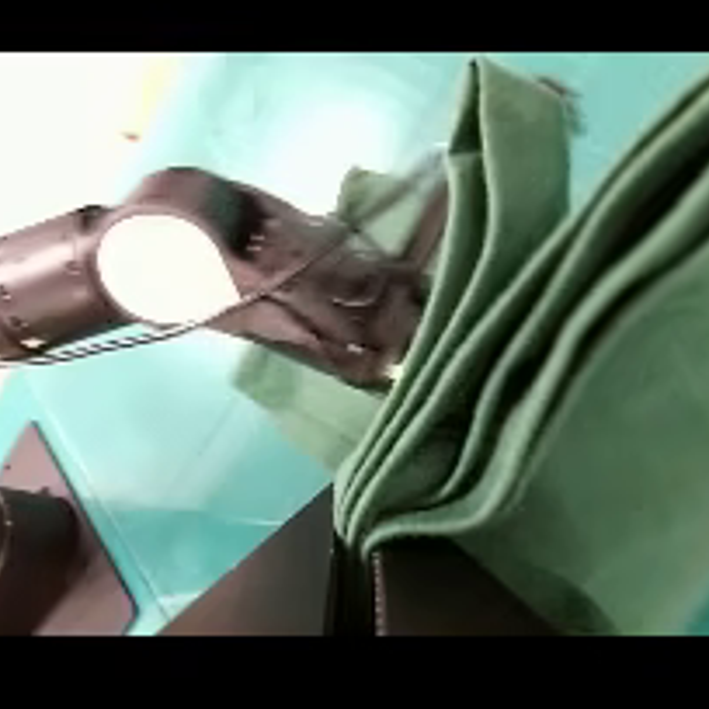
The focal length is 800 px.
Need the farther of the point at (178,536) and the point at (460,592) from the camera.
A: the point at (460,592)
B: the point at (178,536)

B: the point at (178,536)

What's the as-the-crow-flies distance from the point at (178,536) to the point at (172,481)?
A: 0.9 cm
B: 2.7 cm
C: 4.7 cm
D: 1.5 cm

C: 4.7 cm

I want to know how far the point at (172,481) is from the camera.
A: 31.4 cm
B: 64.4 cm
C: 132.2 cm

B: 64.4 cm

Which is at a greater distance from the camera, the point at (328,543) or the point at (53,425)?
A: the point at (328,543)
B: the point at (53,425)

B: the point at (53,425)

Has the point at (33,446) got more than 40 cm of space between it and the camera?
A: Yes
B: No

A: Yes

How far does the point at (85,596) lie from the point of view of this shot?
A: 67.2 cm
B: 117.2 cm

A: 67.2 cm

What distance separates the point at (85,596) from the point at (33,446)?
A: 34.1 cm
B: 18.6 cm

B: 18.6 cm

